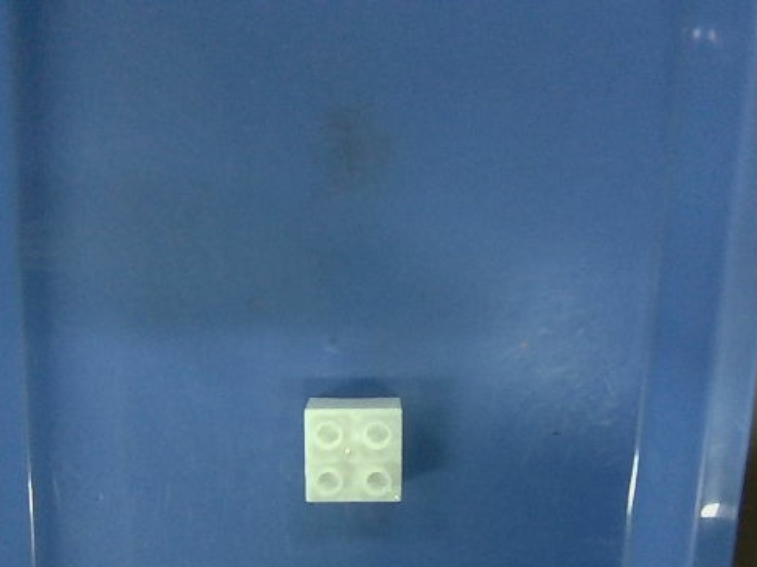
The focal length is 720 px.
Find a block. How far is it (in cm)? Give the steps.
Pixel: (352, 434)
Endpoints: (353, 400), (353, 500)
Apparent span = 500 − 400 = 100 px
Physical span ≈ 3.4 cm
Depth = focal length × physical span / apparent span = 720 × 3.4 / 100 = 24.5 cm
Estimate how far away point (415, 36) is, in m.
0.237
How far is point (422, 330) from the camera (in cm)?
25.4
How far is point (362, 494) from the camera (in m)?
0.245
